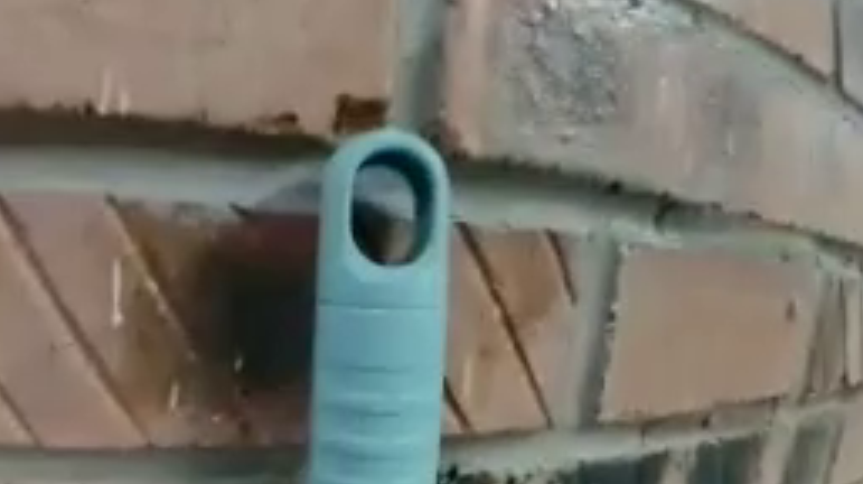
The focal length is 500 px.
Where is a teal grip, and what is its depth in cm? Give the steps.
Position in the image: (377, 314)
Edges: (313, 399), (441, 406)
Size in the image = √((441 - 313)² + (406 - 399)²) = 128 px
Physical size ≈ 2.3 cm
Distance from the camera = focal length × physical size / size in the image = 500 × 2.3 / 128 = 9.0 cm
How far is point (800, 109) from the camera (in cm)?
14.0
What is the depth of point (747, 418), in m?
0.152
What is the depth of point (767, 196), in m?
0.137
